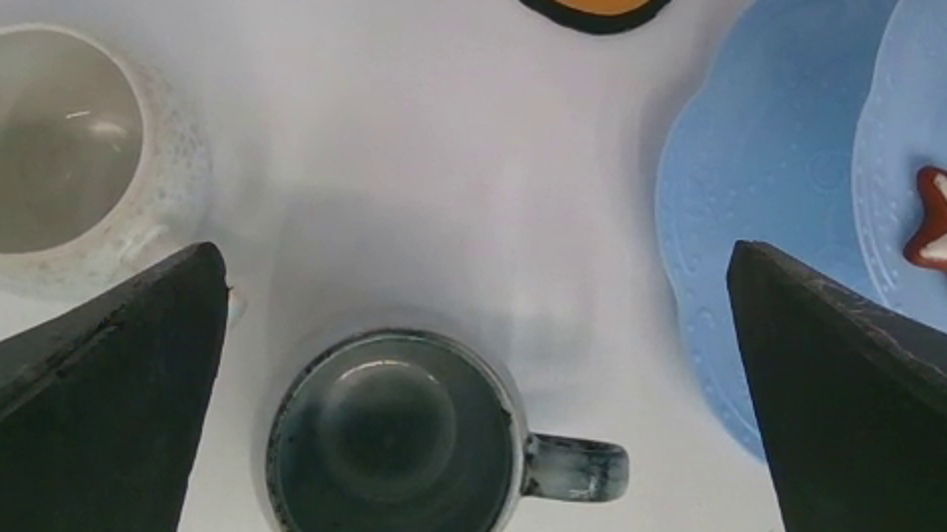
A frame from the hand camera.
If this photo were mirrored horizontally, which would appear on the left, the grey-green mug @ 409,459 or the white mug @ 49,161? the grey-green mug
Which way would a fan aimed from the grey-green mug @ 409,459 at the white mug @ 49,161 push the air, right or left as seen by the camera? left
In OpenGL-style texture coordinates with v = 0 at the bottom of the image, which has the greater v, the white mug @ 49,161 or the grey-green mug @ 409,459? the white mug
